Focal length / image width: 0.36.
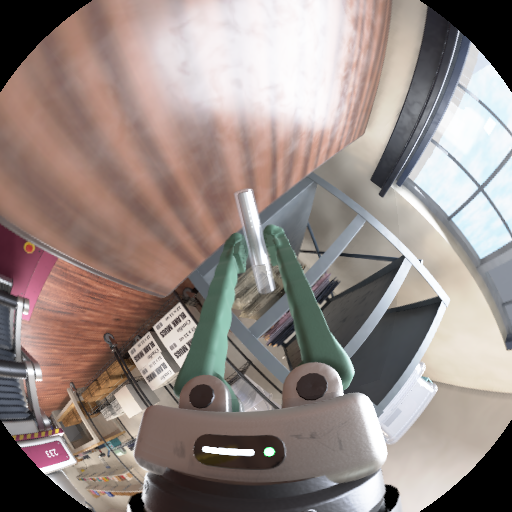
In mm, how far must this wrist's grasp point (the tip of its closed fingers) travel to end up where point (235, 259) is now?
40

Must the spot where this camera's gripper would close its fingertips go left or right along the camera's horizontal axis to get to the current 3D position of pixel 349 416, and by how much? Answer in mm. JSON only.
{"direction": "right", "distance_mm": 19}

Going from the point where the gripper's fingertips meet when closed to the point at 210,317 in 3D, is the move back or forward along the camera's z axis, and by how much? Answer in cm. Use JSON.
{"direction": "back", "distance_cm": 8.9}

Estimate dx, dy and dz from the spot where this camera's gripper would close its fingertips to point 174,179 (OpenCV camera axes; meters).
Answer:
(-0.086, -0.068, -0.004)

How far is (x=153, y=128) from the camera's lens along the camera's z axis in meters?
0.11

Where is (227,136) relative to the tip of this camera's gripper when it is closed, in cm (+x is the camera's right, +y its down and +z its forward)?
(-3.2, -12.1, 0.1)

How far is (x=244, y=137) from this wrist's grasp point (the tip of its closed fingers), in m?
0.13

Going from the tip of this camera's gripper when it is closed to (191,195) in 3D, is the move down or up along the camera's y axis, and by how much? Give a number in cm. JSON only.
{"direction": "up", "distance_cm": 6.0}

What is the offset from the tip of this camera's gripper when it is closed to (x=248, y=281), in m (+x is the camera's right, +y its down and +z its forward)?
(-0.024, 0.095, 0.409)

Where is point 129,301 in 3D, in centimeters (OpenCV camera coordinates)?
(-107.2, 38.6, 126.2)

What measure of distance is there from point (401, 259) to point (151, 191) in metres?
0.61

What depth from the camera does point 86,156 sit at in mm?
83

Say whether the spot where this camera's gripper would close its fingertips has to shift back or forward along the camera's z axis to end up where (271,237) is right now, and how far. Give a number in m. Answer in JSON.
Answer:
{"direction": "back", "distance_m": 0.023}

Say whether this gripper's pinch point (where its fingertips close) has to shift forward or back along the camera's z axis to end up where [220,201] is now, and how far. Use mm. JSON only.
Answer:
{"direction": "forward", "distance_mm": 76}

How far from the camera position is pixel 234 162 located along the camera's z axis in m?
0.21

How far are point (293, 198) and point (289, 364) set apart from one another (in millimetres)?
590

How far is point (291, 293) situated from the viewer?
0.09 meters

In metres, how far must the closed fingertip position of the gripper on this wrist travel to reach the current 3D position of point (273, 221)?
0.33

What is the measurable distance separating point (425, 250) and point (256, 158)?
2.703ft

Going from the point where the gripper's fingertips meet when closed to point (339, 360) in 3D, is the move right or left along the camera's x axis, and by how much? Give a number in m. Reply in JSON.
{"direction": "right", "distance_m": 0.028}
